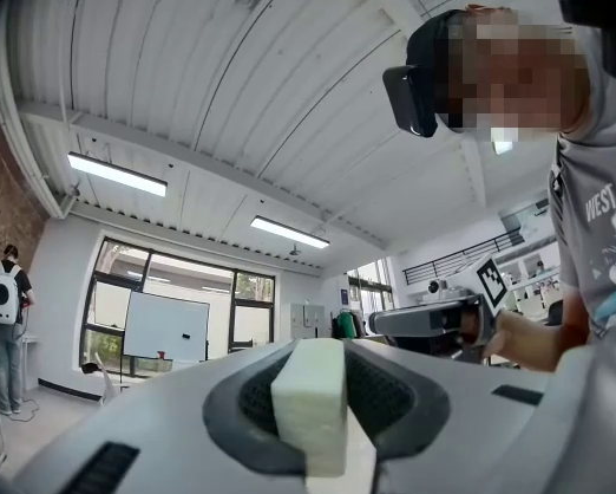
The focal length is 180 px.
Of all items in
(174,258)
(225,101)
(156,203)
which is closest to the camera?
(225,101)

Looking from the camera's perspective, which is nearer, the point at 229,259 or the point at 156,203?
the point at 156,203

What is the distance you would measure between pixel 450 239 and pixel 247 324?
333.41 inches

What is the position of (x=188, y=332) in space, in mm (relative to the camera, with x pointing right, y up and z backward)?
(-1804, -1259, -2229)

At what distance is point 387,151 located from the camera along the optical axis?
166.7cm

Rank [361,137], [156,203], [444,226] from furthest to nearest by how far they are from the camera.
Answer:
1. [444,226]
2. [156,203]
3. [361,137]

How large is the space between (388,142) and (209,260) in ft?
11.695

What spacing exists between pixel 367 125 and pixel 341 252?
283.9 centimetres

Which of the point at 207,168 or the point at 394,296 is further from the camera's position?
the point at 394,296

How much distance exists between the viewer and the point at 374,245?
126.36 inches

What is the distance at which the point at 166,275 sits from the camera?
2908 millimetres

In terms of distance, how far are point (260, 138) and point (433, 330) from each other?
1883 millimetres

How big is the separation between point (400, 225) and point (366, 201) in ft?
3.425

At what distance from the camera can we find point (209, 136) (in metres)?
1.449

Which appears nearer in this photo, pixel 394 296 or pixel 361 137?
pixel 361 137

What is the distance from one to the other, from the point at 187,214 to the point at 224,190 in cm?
92.5

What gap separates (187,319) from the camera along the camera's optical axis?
229.2 cm

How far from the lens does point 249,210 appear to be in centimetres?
251.7

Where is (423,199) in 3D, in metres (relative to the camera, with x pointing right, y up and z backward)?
(1.706, 0.730, -2.321)

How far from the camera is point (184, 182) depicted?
192.1 centimetres

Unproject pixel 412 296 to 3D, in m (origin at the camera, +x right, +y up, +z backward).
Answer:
(5.277, -2.468, -7.969)

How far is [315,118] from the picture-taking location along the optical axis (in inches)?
54.43

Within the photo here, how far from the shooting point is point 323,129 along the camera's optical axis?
147.6cm
